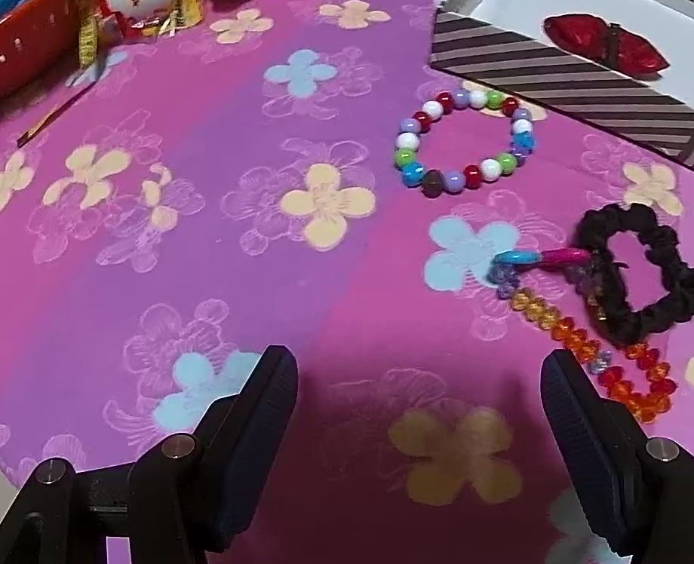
Is the surface at (631, 118) less than 10 centimeters away from where the picture was taken? Return JSON.
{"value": false}
I'd like the distance from the camera to the surface at (408, 197). (in centimetres) Return JSON.
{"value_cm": 19.0}
The surface at (488, 272) and the surface at (100, 170): which of them is farther from the lens? Return JSON.
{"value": "surface at (100, 170)"}
What's the depth of the surface at (670, 188) in this frame? (in centimetres) Return JSON.
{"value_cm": 19.0}
Is the surface at (429, 551) or the surface at (161, 421) the nearer one? Return JSON.
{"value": "surface at (429, 551)"}
How far are the surface at (100, 170) and the surface at (161, 421) from each other? (in centimetres) Return JSON.
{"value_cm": 12.9}
